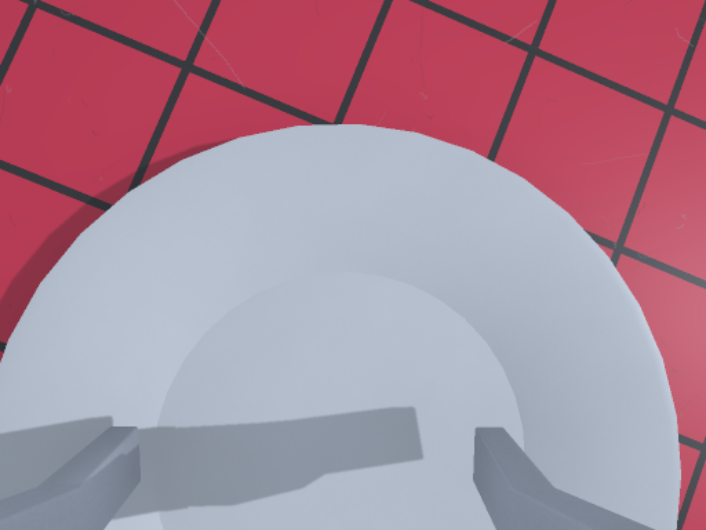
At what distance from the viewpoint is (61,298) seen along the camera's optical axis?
0.138 m

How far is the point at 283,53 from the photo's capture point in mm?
159

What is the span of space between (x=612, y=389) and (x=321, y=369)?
0.284 feet

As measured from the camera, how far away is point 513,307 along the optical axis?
0.497 feet

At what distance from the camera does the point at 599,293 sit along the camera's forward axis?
14.9cm

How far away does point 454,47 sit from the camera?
163mm

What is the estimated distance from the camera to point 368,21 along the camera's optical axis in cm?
16.2

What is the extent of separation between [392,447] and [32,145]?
0.467 feet

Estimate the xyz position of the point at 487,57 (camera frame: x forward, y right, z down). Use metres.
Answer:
(0.164, 0.044, -0.068)

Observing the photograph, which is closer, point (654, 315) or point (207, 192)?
point (207, 192)

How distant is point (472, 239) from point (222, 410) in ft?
0.294

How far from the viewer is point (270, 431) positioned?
15.0cm

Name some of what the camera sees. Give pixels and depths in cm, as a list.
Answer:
- plate (338, 342): 15.2 cm

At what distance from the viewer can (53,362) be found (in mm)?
138

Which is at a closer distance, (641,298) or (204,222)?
(204,222)

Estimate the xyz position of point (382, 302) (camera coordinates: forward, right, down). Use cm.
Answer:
(15.4, 0.9, 1.2)

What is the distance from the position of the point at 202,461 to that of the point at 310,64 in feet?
0.413
